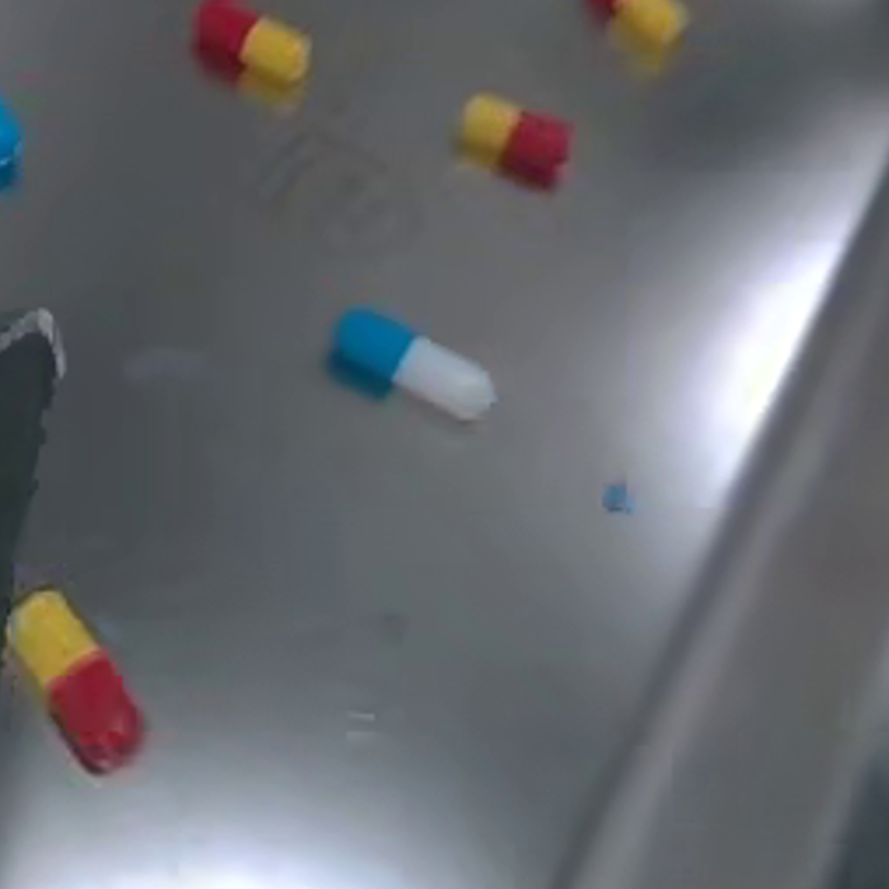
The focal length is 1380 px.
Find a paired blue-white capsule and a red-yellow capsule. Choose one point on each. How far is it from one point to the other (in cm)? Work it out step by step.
Paired blue-white capsule: at (383, 358), depth ≈ 18.4 cm
Red-yellow capsule: at (96, 715), depth ≈ 14.8 cm
Difference across the image ≈ 4.7 cm
Depth difference = 18.4 - 14.8 = 3.6 cm
Distance = sqrt(difference across the image^2 + depth difference^2) = sqrt(4.7^2 + 3.6^2) = 5.9 cm
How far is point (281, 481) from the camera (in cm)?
17.2
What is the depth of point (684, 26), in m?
0.24
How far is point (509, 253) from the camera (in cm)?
20.2
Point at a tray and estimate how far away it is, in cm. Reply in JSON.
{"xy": [631, 645], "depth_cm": 16.5}
